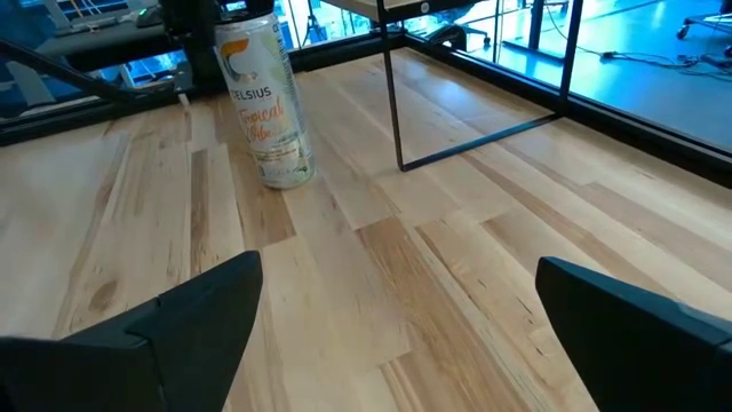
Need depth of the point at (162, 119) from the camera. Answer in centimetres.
58.3 cm, roughly.
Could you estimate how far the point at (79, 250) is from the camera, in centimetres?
It's 33.6 cm away.
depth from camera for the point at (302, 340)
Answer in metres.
That's 0.230 m.
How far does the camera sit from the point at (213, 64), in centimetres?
Roughly 62.9 cm from the viewpoint.
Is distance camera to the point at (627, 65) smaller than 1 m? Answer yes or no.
No
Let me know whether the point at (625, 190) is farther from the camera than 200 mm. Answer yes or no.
Yes
